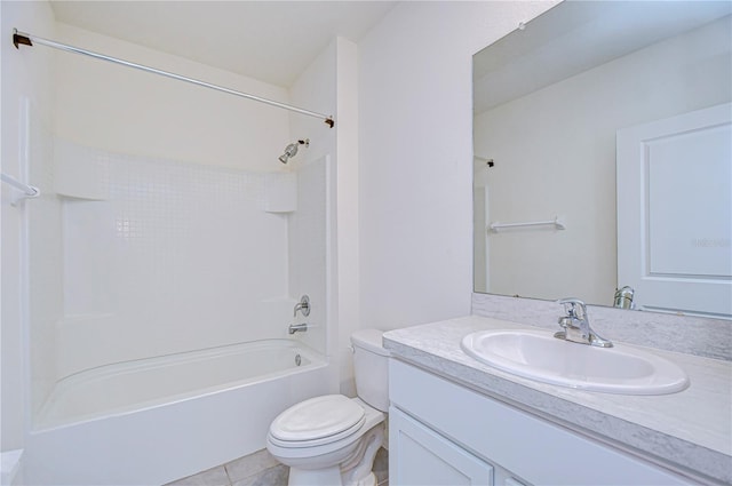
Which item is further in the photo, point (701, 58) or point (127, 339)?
point (127, 339)

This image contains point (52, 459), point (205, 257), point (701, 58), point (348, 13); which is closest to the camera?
point (701, 58)

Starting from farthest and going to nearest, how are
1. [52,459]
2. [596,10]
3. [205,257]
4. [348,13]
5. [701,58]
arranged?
[205,257] → [348,13] → [52,459] → [596,10] → [701,58]

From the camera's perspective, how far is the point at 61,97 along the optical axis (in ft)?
6.38

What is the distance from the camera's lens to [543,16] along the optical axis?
3.76 feet

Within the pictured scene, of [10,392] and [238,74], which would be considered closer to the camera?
[10,392]

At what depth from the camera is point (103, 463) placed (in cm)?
139

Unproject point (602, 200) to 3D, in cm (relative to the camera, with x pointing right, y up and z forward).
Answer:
(77, 14, 101)

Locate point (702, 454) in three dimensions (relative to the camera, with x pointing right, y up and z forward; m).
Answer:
(0.47, -0.30, 0.44)

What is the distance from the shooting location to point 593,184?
1033 millimetres

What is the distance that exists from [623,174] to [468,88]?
0.72m

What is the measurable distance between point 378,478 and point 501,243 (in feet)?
4.35

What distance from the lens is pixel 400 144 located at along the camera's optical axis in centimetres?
175

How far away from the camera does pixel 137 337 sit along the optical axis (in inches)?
82.3

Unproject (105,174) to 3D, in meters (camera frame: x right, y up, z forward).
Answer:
(-1.70, 0.45, 2.04)

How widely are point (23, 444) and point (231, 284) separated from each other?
1.35 metres

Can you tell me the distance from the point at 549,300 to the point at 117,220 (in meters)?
2.53

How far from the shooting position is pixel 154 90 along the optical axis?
2250 millimetres

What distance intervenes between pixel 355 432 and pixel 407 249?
0.91m

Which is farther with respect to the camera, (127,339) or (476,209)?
(127,339)

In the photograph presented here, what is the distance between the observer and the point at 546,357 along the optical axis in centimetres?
95

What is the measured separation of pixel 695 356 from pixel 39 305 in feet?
8.14

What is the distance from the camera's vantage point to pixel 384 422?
1.69 metres
